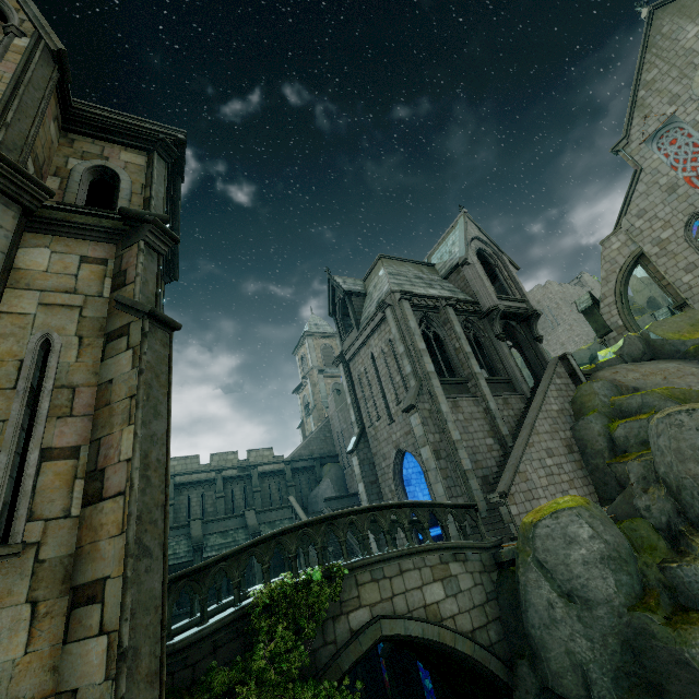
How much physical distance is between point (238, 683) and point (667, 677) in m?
8.59

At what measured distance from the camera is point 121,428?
493 cm

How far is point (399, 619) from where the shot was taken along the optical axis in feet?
27.6

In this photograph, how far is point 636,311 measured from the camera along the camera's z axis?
1770 inches

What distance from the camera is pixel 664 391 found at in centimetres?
1431

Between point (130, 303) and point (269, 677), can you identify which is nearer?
point (130, 303)

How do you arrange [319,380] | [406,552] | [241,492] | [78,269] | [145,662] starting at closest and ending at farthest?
[145,662] < [78,269] < [406,552] < [241,492] < [319,380]

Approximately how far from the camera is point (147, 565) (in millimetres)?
4227

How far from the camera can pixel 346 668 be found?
24.6 ft

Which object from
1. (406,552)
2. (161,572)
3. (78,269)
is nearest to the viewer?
(161,572)

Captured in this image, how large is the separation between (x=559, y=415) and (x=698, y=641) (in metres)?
10.3

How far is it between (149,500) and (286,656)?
5.01 metres

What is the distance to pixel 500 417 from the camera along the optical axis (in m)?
17.5

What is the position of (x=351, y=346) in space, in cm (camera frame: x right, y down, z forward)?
(11, -19, 2373)

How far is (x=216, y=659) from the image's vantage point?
22.3ft

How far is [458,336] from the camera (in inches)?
778

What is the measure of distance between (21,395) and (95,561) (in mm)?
2578

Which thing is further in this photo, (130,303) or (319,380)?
(319,380)

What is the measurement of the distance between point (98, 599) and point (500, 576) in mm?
10076

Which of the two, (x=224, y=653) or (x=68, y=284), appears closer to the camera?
(x=68, y=284)

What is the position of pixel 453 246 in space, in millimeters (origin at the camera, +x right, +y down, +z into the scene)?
(7778, -7697, 26062)

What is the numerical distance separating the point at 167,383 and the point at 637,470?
12.8 metres

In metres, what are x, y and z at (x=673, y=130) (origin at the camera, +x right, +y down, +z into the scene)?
(19.65, -13.29, 21.20)
